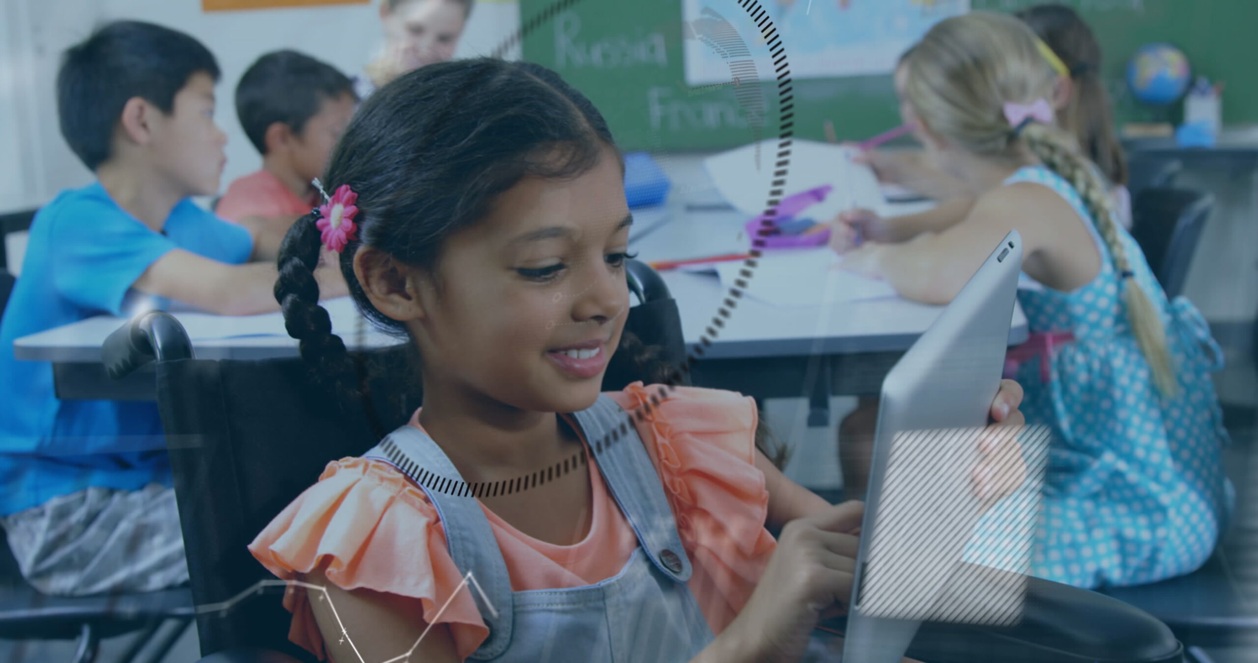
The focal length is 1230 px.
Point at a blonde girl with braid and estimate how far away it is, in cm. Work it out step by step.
Position in the image: (1070, 308)
Edge pixels: (944, 21), (1180, 570)
Size in the image = sqrt((1180 - 944)^2 + (570 - 21)^2) = 598 px
Physical size ≈ 71.7 cm
Distance = focal length * physical size / size in the image = 1230 * 71.7 / 598 = 147.5 cm
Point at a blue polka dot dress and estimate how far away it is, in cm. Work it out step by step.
Position in the image: (1124, 430)
Edge pixels: (1056, 174), (1142, 581)
Size in the image = sqrt((1142 - 1056)^2 + (581 - 174)^2) = 416 px
Physical size ≈ 49.3 cm
Distance = focal length * physical size / size in the image = 1230 * 49.3 / 416 = 145.8 cm
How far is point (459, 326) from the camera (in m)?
0.921
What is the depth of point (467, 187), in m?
0.891
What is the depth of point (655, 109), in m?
1.002
